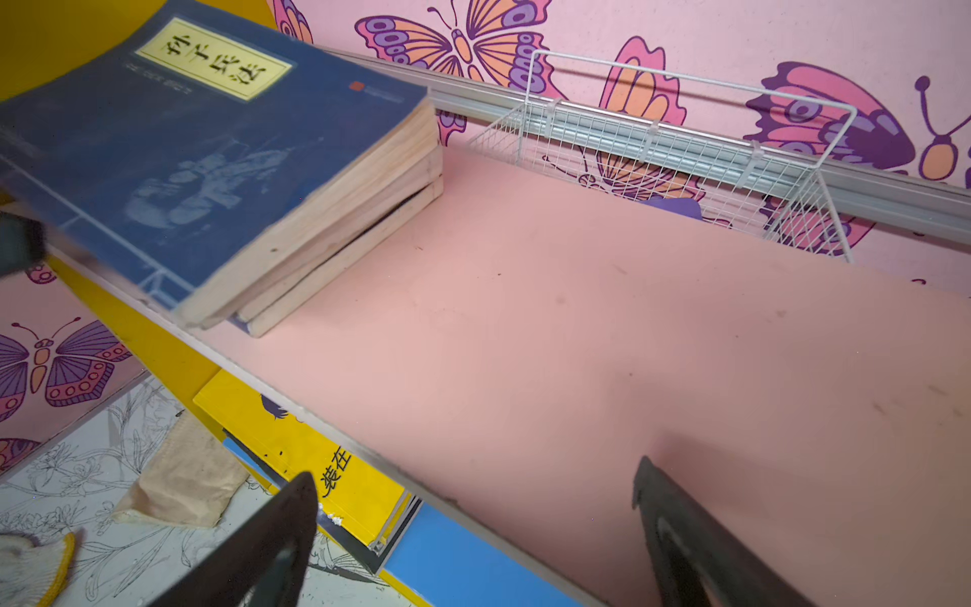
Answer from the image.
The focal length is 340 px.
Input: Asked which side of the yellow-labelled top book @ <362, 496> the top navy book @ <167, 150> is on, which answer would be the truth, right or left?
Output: left
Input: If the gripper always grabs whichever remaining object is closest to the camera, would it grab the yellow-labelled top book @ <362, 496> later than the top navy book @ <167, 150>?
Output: yes
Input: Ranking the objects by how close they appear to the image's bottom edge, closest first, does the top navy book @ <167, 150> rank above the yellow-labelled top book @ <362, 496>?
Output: no
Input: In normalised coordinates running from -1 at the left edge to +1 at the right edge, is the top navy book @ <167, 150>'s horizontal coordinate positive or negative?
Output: negative
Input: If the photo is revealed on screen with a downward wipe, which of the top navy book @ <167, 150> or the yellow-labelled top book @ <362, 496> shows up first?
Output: the top navy book
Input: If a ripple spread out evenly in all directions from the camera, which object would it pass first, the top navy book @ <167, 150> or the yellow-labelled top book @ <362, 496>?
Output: the top navy book
